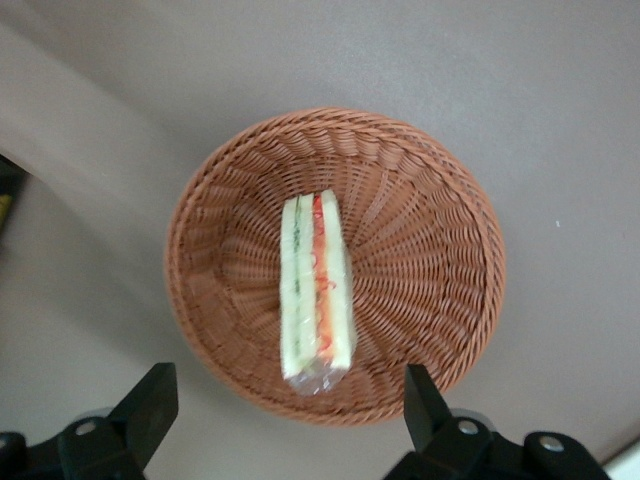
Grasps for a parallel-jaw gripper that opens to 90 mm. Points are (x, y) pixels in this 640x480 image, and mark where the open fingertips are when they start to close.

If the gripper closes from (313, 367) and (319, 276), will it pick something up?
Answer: No

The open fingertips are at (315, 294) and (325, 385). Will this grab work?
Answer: No

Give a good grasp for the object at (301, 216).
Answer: [[267, 330], [367, 317]]

